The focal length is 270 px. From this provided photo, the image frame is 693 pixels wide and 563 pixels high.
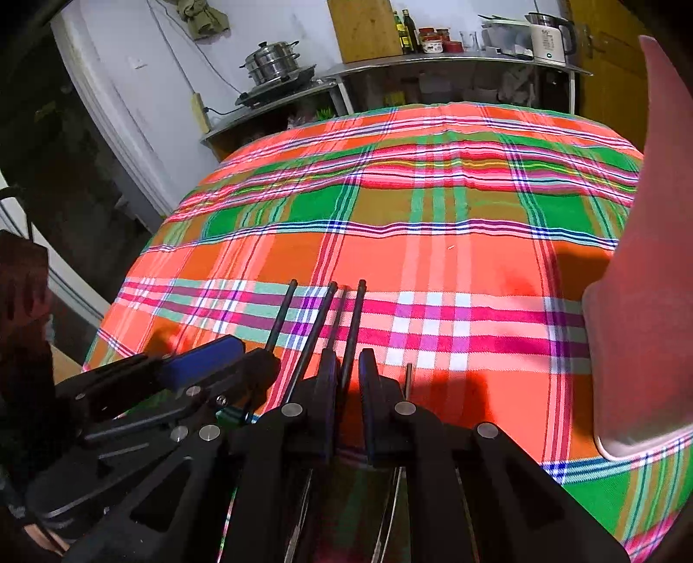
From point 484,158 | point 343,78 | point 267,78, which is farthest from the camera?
point 267,78

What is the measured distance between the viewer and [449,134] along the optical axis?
221 mm

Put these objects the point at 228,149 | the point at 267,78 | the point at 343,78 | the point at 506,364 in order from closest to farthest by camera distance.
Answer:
the point at 506,364
the point at 343,78
the point at 267,78
the point at 228,149

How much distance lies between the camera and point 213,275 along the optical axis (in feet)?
0.671

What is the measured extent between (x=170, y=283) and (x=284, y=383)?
0.583 feet

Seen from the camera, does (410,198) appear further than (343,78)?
No

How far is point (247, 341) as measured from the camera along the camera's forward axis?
0.509 ft

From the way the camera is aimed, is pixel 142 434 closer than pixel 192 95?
Yes

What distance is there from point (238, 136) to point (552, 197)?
4.837 ft

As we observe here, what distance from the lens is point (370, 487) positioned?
3.55 inches

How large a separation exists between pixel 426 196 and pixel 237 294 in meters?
0.154

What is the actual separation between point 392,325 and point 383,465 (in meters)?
0.077

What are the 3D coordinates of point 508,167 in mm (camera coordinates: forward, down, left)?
(170, -100, -134)

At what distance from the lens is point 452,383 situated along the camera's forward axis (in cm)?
10.7

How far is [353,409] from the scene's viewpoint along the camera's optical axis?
11.4cm

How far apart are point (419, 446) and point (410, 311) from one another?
80 mm

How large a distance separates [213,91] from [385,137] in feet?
4.527

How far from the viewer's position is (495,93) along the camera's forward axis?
0.881 metres

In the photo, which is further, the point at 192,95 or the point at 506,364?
the point at 192,95

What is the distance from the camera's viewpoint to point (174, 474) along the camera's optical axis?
4.6 cm

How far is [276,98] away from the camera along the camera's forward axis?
0.902 metres

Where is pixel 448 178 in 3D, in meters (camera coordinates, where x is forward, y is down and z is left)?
(0.183, -0.087, -0.081)

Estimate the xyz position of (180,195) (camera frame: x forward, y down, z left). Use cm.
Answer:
(103.7, -45.4, 77.4)
